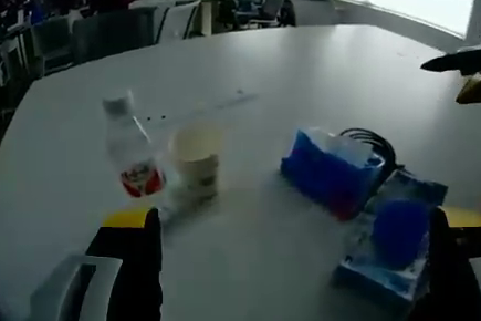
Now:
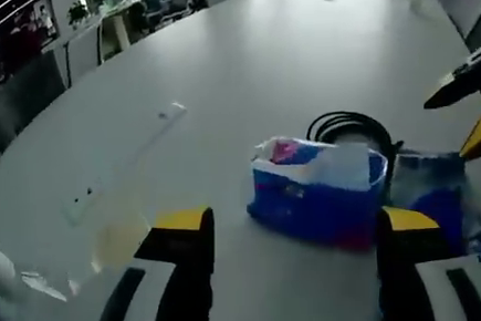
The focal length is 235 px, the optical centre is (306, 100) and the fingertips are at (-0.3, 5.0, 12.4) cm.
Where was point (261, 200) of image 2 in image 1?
[293, 157]
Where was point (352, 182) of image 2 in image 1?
[354, 161]
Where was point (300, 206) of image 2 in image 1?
[315, 168]
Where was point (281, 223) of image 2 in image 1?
[299, 178]
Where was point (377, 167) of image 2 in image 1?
[375, 162]
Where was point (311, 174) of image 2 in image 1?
[331, 146]
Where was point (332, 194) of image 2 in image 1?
[339, 164]
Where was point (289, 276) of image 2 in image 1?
[288, 214]
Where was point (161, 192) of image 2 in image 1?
[222, 136]
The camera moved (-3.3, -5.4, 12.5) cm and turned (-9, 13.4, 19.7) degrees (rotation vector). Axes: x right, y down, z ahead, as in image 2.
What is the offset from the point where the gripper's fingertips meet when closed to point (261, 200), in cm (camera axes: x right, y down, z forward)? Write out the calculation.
Same point in image 1: (293, 157)
Lens distortion: too large to triangulate
Depth by eye: about 22.5 cm
Right of the camera: about -4.6 cm
Down from the camera: about 10.4 cm
From the fingertips = (right, down, depth) - fingertips = (-4.6, 10.4, 22.5) - (-0.3, 5.0, 12.4) = (-4.3, 5.4, 10.1) cm
If I closed now, would that point be between the fingertips? no
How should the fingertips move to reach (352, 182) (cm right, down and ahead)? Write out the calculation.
Same point in image 1: (354, 161)
Lens distortion: small
Corrected for the turn = (354, 161) rotated by (9, -13.4, -19.7) degrees = (310, 113)
Parallax in y = 113 - 182 = -69 px
Pixels from centre = 113 - 100 = 13 px
Depth = (focal length * move down - pixels from centre * move ahead) / parallax = (235 * (-5.4) - 13 * 12.5) / (-69) = (-1269 - 162.5) / (-69) = -1431.5 / (-69) = 20.7 cm
Right of the camera: about 4.3 cm
Down from the camera: about 7.6 cm
From the fingertips = (right, down, depth) - fingertips = (4.3, 7.6, 20.7) - (-0.3, 5.0, 12.4) = (4.6, 2.6, 8.3) cm
If I closed now, would that point be between the fingertips? no
